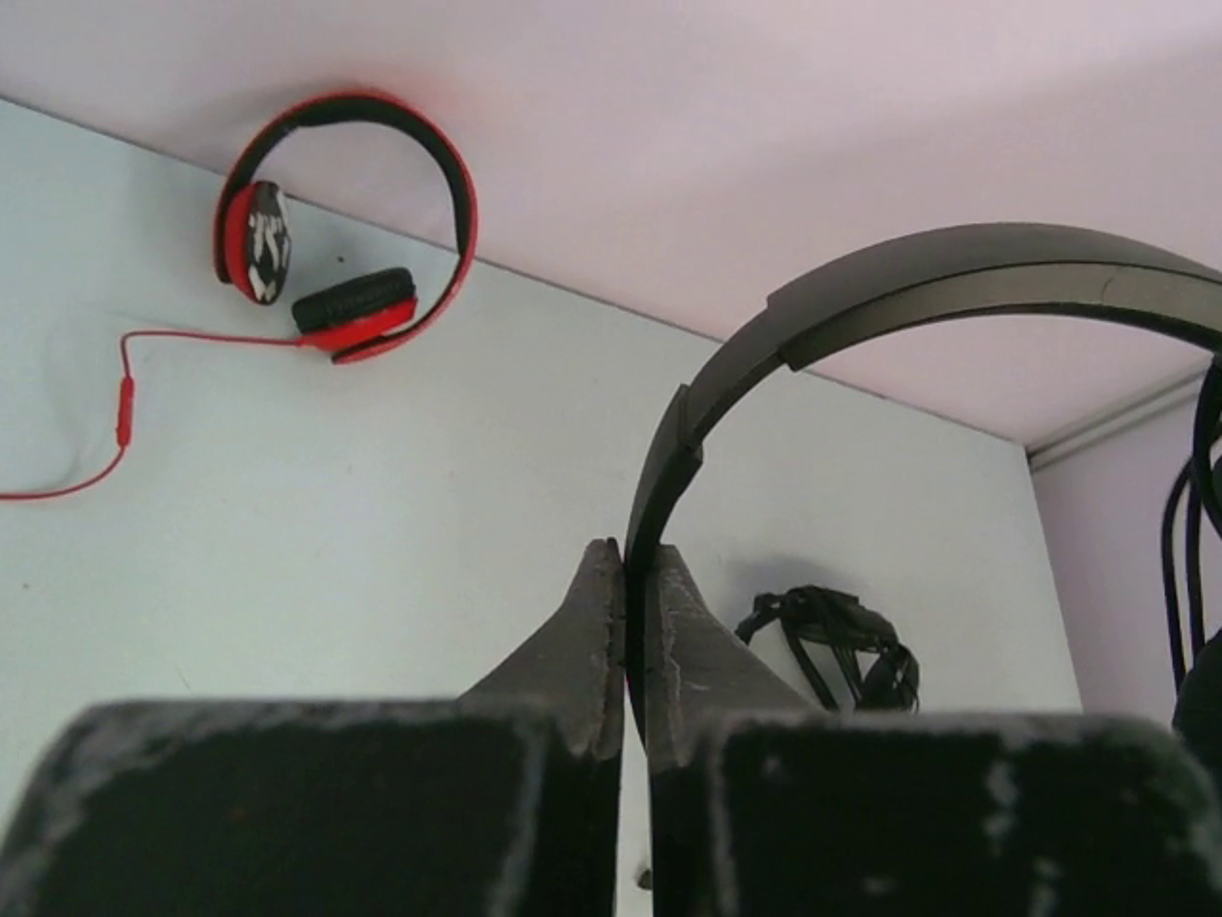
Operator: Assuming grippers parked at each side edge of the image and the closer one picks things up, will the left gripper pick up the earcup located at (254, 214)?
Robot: Yes.
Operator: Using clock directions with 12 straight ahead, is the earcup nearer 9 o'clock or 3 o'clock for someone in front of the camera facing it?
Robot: 3 o'clock.
